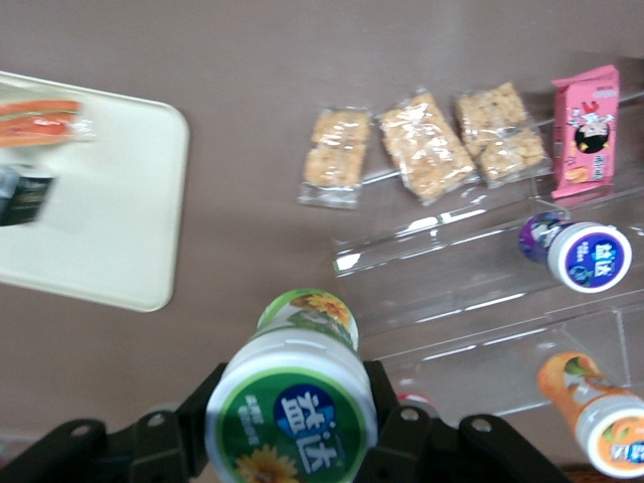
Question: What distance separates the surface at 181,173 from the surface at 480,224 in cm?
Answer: roughly 37.0 cm

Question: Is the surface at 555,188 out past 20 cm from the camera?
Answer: yes

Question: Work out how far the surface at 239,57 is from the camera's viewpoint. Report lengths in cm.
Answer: Approximately 44.8 cm.

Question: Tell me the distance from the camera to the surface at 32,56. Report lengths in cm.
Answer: It's roughly 46.2 cm from the lens.

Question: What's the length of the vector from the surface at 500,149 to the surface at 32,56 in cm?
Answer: Straight line: 55.2 cm.

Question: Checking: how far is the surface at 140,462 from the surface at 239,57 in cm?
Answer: Approximately 45.4 cm.

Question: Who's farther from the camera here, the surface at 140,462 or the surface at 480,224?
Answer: Probably the surface at 480,224.

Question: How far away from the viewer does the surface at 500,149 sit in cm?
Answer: Estimated at 40.1 cm.

